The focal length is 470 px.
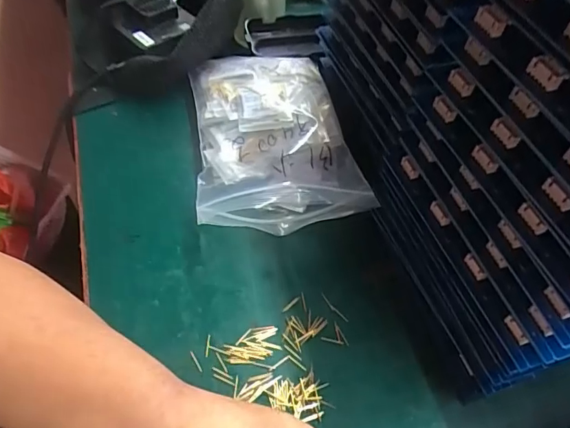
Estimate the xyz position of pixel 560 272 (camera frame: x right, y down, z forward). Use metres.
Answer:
(0.129, 0.028, 0.221)

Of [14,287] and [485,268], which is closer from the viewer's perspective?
[485,268]

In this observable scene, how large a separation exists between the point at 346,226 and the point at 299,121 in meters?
0.103

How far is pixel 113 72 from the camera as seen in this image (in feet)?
1.707

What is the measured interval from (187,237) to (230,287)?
60 mm

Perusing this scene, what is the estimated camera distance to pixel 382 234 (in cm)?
37.7

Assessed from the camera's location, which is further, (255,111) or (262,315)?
(255,111)

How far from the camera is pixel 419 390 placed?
0.318 m

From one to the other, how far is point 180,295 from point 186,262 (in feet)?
0.097

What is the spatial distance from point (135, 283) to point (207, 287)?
0.057 meters

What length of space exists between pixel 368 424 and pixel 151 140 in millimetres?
328

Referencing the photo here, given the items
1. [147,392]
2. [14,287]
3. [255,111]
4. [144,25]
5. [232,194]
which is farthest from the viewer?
[144,25]

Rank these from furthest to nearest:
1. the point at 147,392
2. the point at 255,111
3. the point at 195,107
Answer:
the point at 195,107 > the point at 255,111 > the point at 147,392

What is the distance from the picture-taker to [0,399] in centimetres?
28.0

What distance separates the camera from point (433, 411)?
309mm

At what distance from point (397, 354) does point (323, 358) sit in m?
0.053

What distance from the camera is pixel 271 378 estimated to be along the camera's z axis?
0.318 meters

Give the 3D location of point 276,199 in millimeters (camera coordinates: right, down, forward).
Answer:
(-7, -11, 359)

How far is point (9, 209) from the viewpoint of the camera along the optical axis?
94.3 cm

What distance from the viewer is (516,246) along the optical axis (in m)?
0.249

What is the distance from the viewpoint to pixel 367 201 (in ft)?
1.257

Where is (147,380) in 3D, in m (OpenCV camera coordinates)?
(-0.073, 0.088, 0.250)

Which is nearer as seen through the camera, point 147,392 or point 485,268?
point 147,392
